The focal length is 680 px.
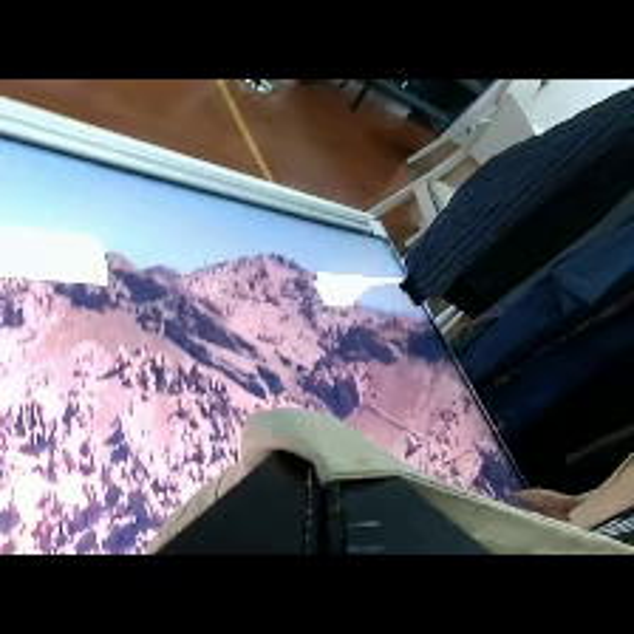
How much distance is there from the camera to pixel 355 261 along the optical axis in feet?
4.091

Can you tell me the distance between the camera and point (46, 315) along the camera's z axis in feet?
2.270

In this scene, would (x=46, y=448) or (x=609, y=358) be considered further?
(x=609, y=358)

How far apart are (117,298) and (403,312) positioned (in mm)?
610

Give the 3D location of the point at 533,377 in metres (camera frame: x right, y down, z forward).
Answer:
(0.417, 0.084, 1.228)

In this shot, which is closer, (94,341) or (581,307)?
(94,341)

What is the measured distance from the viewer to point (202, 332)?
834mm

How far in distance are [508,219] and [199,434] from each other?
70.2 cm

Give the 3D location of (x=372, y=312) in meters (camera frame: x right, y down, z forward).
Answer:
(0.118, -0.033, 1.162)

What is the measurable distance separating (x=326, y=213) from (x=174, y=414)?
669 mm

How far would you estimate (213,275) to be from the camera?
3.044 feet

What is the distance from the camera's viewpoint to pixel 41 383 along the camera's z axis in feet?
2.095

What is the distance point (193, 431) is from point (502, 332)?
2.323 feet

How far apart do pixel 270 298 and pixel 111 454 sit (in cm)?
40.5

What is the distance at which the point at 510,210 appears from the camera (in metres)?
1.154

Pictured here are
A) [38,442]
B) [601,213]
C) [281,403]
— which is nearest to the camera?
[38,442]

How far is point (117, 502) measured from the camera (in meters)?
0.606

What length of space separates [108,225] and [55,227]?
8.1cm

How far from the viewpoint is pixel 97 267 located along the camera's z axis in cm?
78.8

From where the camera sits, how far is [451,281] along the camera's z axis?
1181 millimetres

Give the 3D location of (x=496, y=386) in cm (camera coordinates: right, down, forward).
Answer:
(36.3, 10.3, 127.3)

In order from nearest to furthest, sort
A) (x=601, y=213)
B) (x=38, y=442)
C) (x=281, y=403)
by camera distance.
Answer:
(x=38, y=442) → (x=281, y=403) → (x=601, y=213)

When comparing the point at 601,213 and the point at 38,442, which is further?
the point at 601,213
